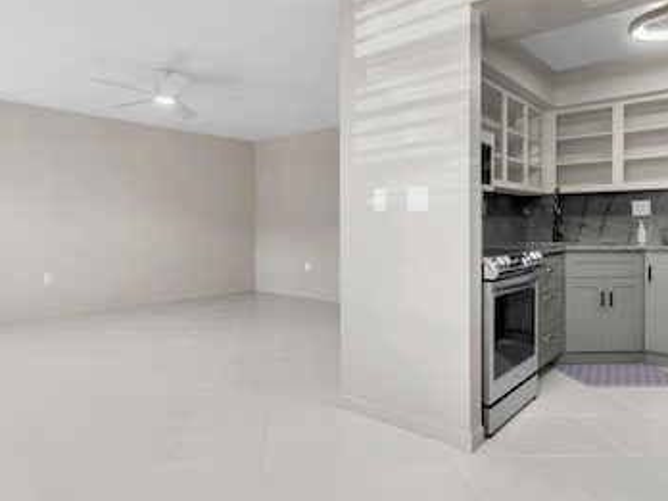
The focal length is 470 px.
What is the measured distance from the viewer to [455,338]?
2.44 metres

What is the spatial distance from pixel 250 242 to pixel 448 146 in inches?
218

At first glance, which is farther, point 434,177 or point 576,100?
point 576,100

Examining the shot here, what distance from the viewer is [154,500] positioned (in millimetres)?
1954

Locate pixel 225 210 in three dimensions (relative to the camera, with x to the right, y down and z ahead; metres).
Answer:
(-1.69, -0.64, 7.14)

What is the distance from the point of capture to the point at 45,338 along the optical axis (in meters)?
4.41

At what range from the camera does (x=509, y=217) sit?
14.6 feet

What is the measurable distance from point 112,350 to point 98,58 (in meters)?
2.46

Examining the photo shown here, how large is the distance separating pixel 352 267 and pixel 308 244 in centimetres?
420

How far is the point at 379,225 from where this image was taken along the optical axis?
266 centimetres

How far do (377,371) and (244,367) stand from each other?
134 centimetres

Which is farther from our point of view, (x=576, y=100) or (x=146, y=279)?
(x=146, y=279)

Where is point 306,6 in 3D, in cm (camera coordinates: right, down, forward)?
(-18, -152, 281)

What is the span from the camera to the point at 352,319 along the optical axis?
9.26 ft

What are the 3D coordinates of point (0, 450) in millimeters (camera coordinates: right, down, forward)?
(-1625, 957, 2304)

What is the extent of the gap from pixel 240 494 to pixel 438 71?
6.99ft

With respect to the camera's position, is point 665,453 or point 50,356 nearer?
point 665,453

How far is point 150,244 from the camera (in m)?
6.26

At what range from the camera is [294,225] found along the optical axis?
7.11m

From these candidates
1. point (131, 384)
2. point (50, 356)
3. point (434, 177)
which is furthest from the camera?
point (50, 356)

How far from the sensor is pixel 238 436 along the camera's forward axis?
2522 millimetres

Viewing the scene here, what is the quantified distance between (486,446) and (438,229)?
3.59 ft

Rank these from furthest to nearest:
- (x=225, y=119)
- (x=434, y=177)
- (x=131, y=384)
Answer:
(x=225, y=119) → (x=131, y=384) → (x=434, y=177)
